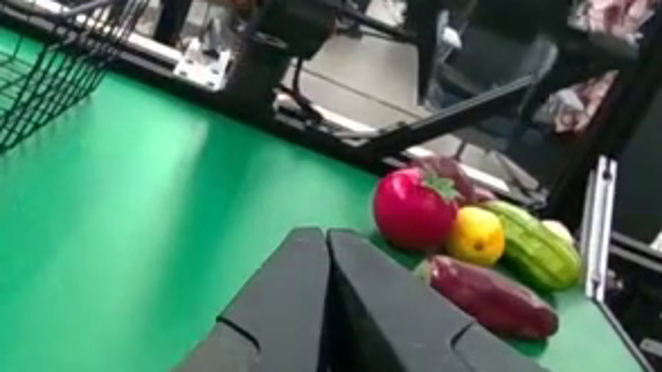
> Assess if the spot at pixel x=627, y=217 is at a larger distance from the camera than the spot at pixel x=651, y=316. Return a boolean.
True
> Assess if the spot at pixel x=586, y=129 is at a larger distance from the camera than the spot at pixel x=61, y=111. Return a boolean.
True
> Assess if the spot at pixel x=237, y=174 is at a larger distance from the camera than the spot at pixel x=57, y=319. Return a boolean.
True
